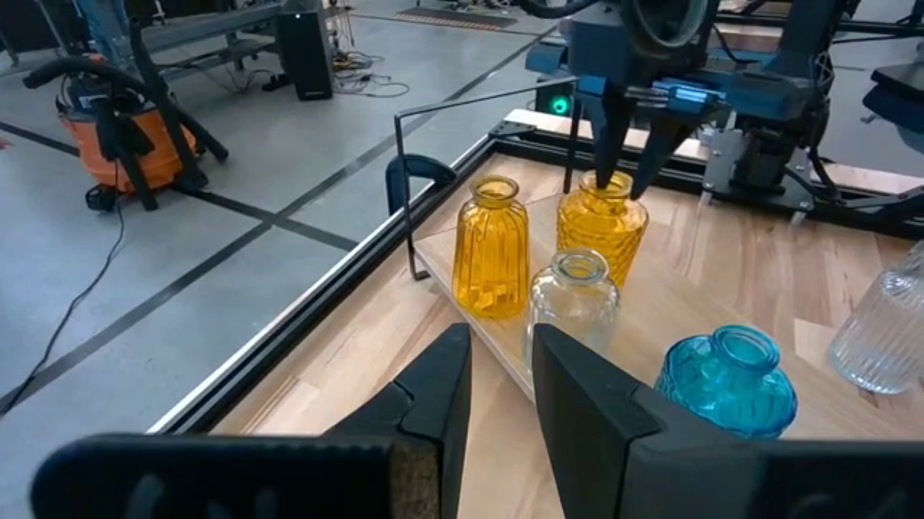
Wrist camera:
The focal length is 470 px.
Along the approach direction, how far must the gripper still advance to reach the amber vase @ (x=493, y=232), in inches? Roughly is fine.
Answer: Around 10 inches.
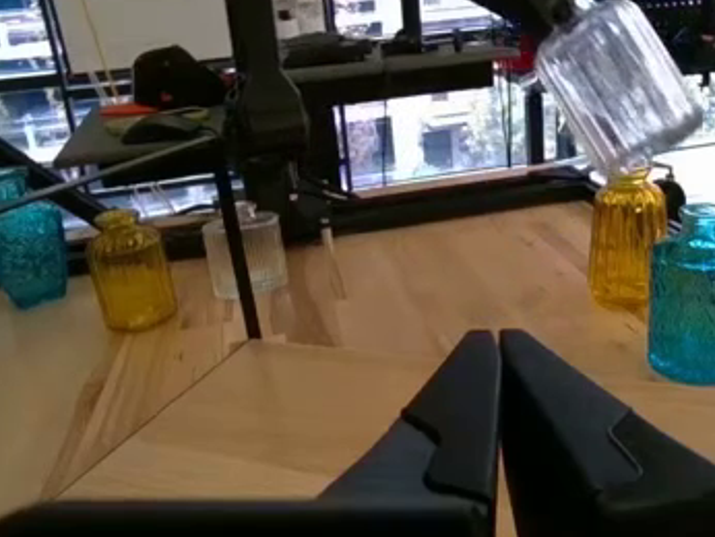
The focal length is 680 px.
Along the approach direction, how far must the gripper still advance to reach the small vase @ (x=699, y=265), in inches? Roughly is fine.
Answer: Around 11 inches.
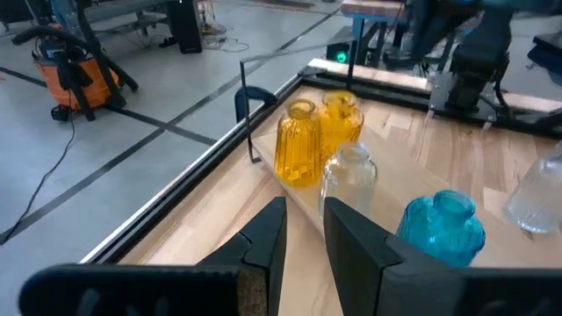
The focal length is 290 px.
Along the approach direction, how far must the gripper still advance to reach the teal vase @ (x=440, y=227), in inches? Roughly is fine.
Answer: Around 4 inches.
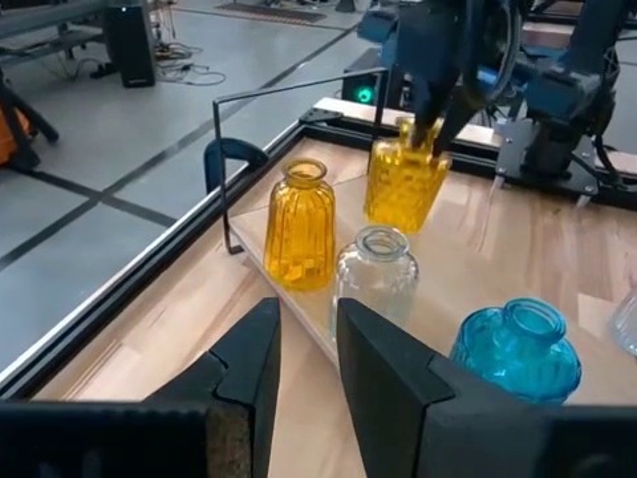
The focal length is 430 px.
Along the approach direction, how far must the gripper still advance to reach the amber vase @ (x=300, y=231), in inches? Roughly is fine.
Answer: Around 10 inches.
